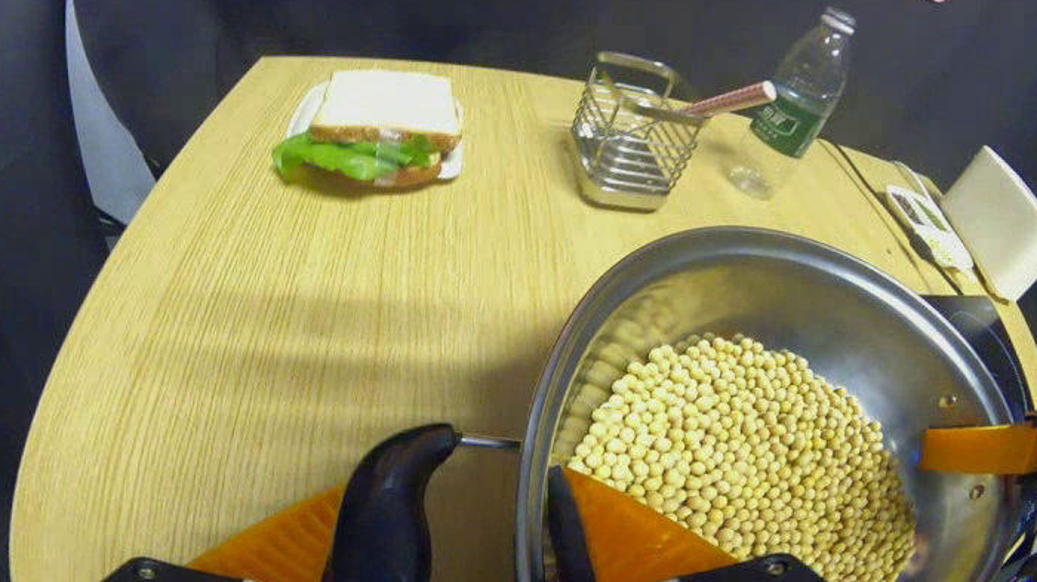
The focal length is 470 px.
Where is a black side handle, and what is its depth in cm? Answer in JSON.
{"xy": [378, 548], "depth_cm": 8.5}
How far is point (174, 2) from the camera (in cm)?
44.0
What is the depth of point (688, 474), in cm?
15.8
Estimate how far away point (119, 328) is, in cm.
21.5
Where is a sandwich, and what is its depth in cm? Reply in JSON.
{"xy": [378, 136], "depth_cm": 30.5}
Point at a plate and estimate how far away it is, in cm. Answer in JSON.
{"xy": [451, 174], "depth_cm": 33.2}
